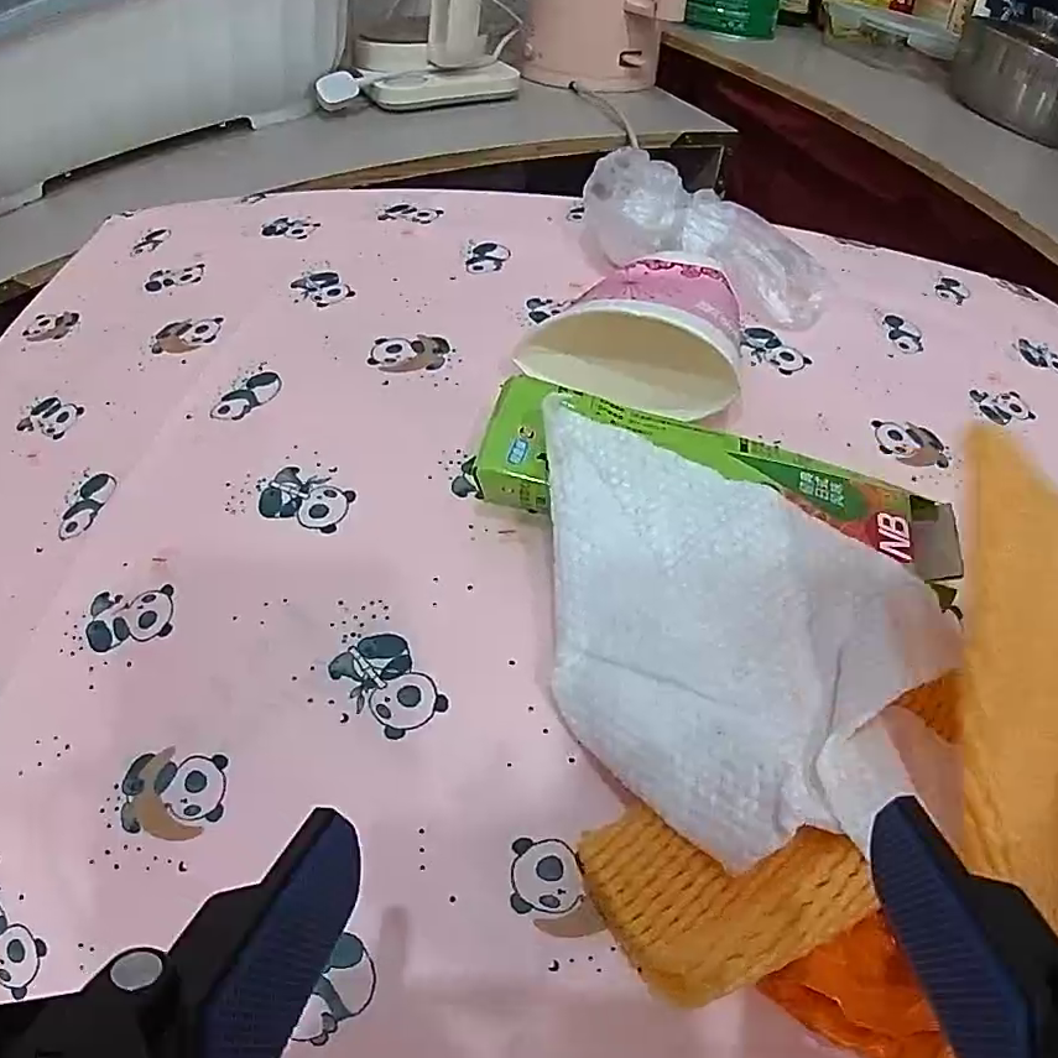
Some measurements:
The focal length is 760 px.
Do you know how wide the white paper towel is, in centimetres? -> 11.6
Which one is farther, camera-wise: the green can or the paper cup at <652, 342>? -> green can
